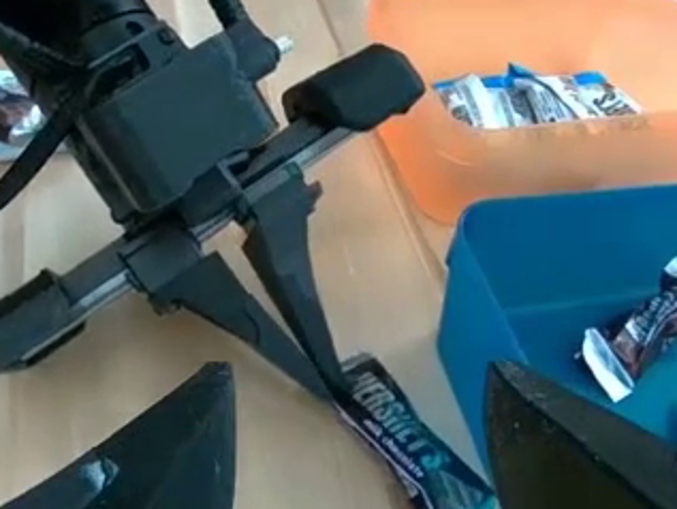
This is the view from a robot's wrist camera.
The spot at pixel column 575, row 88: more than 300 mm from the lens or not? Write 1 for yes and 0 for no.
1
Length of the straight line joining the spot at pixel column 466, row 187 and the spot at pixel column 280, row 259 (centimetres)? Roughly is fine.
approx 12 cm
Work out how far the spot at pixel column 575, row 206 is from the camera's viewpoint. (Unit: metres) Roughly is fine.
It's 0.28 m away.
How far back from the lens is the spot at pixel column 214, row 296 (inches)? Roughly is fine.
Close to 10 in.
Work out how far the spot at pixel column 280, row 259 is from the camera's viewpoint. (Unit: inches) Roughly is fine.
Approximately 10 in.
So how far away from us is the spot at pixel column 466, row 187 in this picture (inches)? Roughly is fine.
It's roughly 13 in from the lens.
